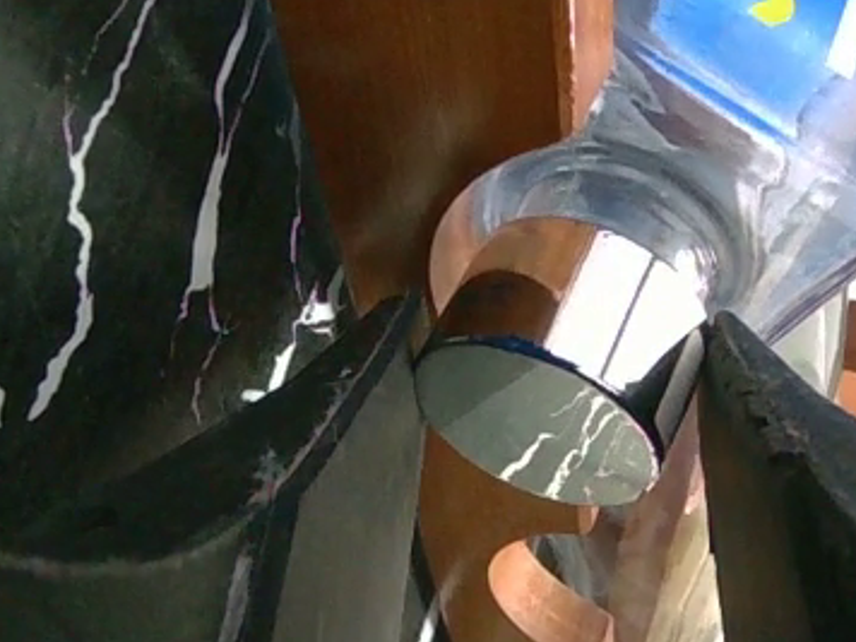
What's the range from the camera to the metallic cap at (561,352)? Use inches. Reply in plain English. It's roughly 4.9 inches from the lens.
Teleop here, how wide is the metallic cap at (561,352) so I can set the jaws? Use inches. Reply in plain English. Roughly 1.3 inches.
